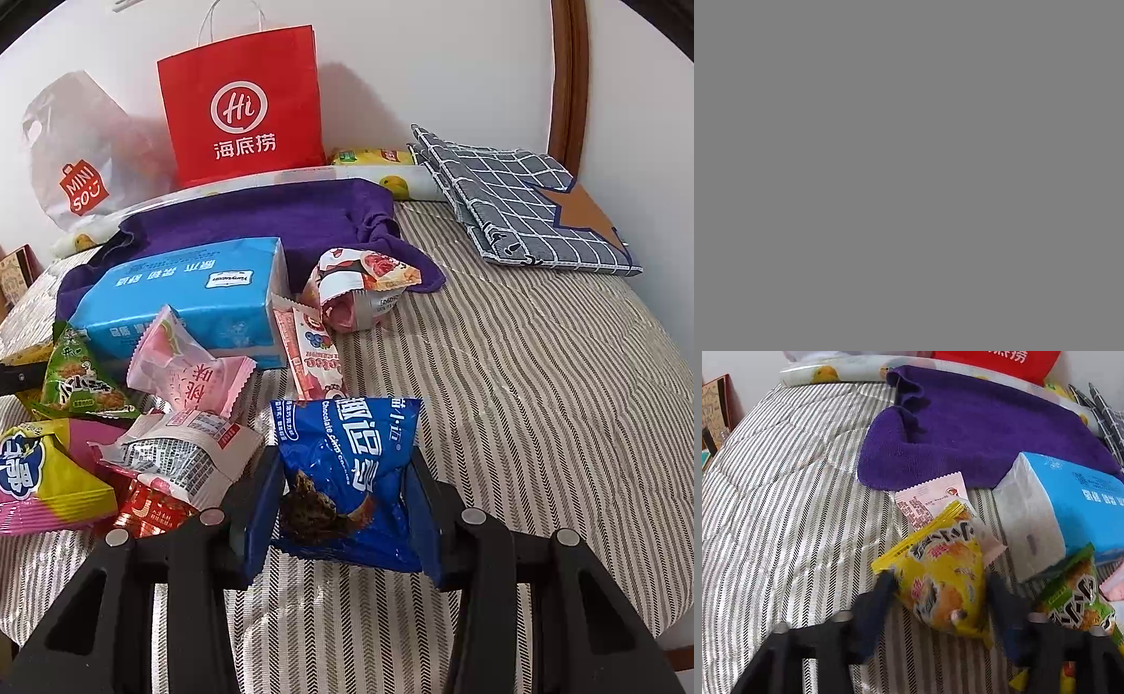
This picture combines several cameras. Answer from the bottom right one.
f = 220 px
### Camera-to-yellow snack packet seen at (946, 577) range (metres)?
0.098m.

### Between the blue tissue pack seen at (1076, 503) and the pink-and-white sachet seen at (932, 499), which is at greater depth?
The pink-and-white sachet.

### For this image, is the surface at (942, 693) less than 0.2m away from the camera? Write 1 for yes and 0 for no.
1

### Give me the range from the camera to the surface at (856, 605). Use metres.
0.088m.

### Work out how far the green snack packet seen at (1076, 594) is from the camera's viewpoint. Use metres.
0.087m.

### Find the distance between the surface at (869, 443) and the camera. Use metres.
0.159m.

